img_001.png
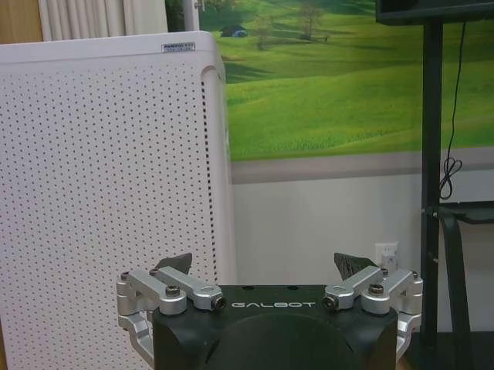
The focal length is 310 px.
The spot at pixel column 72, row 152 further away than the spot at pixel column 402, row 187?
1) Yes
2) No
2) No
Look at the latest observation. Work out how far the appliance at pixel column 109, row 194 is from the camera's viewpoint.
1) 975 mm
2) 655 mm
2) 655 mm
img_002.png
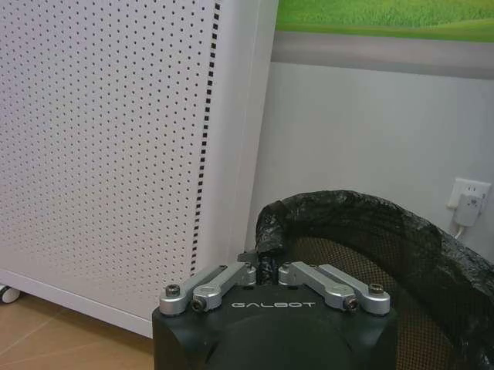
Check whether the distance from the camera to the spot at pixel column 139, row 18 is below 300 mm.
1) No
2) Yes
1) No
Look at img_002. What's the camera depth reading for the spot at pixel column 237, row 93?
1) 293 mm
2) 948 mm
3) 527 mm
3) 527 mm
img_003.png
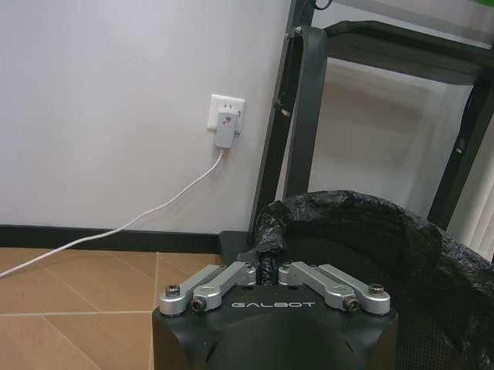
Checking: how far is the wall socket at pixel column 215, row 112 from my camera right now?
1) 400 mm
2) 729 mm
2) 729 mm
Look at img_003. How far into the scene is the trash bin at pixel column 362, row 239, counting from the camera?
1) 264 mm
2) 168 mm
1) 264 mm
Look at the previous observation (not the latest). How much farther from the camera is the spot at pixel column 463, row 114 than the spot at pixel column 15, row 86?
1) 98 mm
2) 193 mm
2) 193 mm
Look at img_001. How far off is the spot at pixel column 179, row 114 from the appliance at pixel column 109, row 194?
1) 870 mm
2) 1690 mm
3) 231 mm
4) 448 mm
3) 231 mm
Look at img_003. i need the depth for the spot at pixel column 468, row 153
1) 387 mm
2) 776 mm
2) 776 mm
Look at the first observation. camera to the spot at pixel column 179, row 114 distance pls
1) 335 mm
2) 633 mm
2) 633 mm
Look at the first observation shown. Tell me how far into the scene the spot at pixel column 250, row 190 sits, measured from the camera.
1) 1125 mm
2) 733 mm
1) 1125 mm
